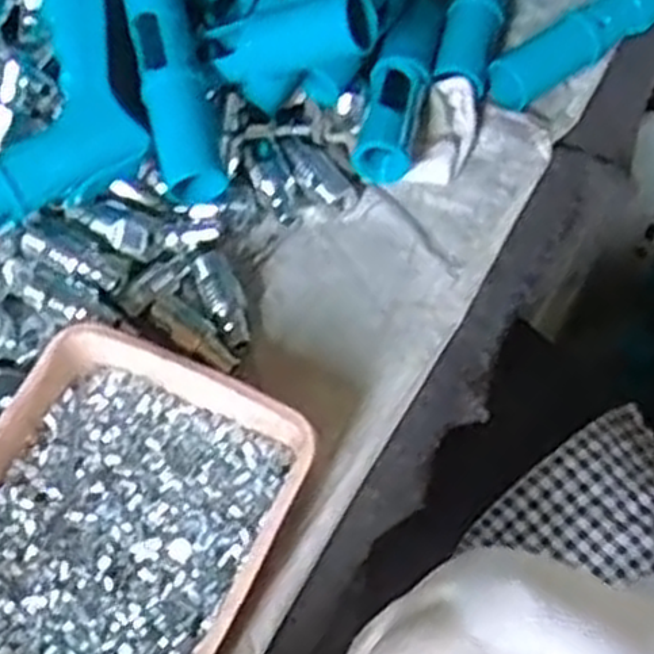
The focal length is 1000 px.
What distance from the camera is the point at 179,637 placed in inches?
16.39

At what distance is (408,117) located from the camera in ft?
1.852

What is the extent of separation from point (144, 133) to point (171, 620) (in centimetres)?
23.4

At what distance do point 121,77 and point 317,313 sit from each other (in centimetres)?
15.0

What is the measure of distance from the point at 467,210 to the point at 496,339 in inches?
2.88

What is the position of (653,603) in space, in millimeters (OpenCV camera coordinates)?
(107, 90, 320)

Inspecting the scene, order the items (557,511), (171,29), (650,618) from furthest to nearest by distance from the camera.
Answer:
(557,511) → (171,29) → (650,618)

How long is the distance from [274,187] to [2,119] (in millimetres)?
141

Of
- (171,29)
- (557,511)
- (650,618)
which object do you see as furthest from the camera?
(557,511)

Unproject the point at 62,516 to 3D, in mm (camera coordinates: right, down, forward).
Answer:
(-119, 86, 445)

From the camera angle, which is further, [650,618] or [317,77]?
[317,77]

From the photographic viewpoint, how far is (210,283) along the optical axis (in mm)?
512

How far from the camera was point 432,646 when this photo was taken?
285 millimetres

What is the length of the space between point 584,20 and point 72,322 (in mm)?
324

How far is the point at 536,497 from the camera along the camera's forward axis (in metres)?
0.577

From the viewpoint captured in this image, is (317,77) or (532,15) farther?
(532,15)

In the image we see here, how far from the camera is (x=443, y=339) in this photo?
19.96 inches

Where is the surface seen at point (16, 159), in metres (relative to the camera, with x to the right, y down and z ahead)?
(-0.148, -0.079, 0.490)

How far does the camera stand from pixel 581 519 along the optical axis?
1.868 feet

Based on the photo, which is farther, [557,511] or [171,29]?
[557,511]

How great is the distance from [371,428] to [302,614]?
9.5cm

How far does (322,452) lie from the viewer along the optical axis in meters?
0.474

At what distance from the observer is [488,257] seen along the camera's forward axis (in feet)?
1.722
